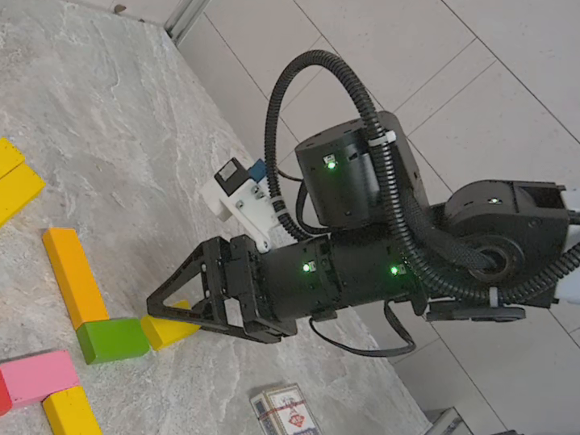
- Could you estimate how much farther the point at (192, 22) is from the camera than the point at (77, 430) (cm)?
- 62.9 cm more distance.
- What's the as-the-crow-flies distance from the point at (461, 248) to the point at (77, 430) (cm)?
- roughly 27.8 cm
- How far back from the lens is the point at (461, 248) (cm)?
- The camera is 39.0 cm from the point at (461, 248).
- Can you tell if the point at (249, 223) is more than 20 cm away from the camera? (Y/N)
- Y
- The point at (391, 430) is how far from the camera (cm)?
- I'd estimate 69.1 cm.
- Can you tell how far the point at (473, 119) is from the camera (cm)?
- I'd say 80.7 cm.
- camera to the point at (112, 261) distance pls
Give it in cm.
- It's about 49.4 cm away.
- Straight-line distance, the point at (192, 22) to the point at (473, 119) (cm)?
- My estimate is 48.6 cm.
